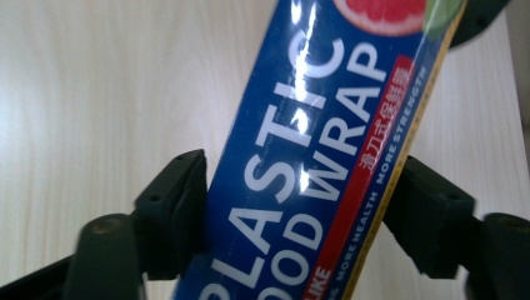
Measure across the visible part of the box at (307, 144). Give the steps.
True size ≈ 4.2 cm
Opposite edges: (237, 118), (397, 179)
Size in pixels = √((397 - 237)² + (179 - 118)²) = 171 px
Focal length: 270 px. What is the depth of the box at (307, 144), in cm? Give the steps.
Distance from the camera = focal length · true size / size in pixels = 270 · 4.2 / 171 = 6.6 cm
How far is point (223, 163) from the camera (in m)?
0.073
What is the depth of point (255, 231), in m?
0.070
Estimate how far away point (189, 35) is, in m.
0.213
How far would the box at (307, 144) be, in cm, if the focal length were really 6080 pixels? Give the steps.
Distance from the camera = focal length · true size / size in pixels = 6080 · 4.2 / 171 = 149.3 cm
